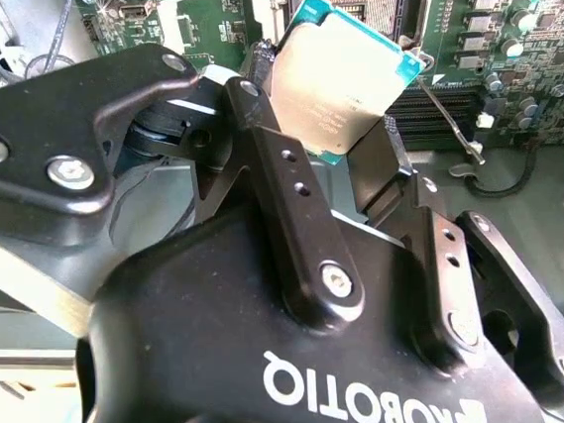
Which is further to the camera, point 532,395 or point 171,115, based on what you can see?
point 171,115

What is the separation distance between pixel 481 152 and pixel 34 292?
0.906ft

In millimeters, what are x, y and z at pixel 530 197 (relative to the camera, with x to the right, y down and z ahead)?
(151, -8, 240)

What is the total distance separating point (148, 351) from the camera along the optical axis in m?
0.047

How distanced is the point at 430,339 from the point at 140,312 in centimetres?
4.7

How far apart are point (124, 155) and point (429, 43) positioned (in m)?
0.191

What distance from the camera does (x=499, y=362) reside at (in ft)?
0.248

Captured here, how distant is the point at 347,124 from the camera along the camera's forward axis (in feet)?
0.456

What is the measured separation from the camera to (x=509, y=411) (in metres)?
0.067

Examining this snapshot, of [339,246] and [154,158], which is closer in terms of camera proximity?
[339,246]

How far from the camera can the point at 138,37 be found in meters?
0.222

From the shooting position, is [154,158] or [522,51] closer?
[154,158]

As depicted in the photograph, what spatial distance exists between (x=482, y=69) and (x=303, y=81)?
0.505 feet

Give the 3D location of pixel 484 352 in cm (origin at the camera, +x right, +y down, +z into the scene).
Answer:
(3.4, 2.4, 6.7)

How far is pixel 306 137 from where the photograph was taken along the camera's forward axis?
14.3 centimetres

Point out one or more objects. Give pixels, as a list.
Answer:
- thin wire locking lever (451, 118)

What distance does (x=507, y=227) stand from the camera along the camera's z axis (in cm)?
22.8

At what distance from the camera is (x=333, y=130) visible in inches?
5.54
